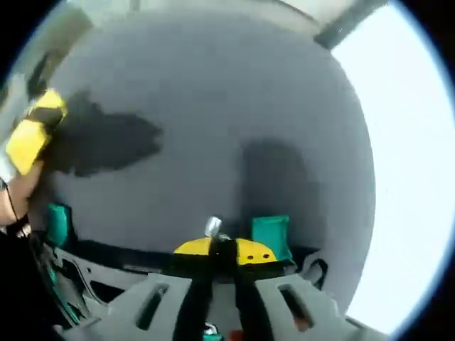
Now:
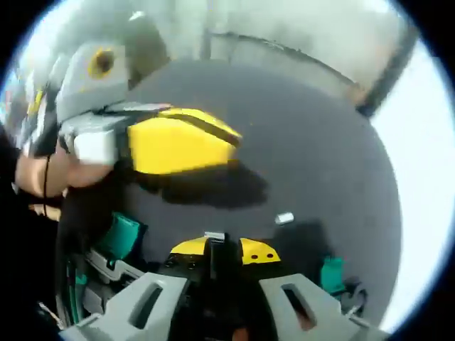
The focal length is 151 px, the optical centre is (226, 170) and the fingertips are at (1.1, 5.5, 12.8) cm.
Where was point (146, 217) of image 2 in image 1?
[67, 198]
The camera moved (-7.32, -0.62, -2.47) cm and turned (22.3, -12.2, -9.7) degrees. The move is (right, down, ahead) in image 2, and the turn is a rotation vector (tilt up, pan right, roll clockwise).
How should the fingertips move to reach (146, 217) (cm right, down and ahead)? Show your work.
In image 1: (67, 198)
Lens distortion: too large to triangulate
Depth ≈ 13.7 cm
Right of the camera ≈ -8.4 cm
Down from the camera ≈ 5.0 cm
Offset = (right, down, depth) - fingertips = (-8.4, 5.0, 13.7) - (1.1, 5.5, 12.8) = (-9.5, -0.5, 0.9) cm
Between the fingers? no
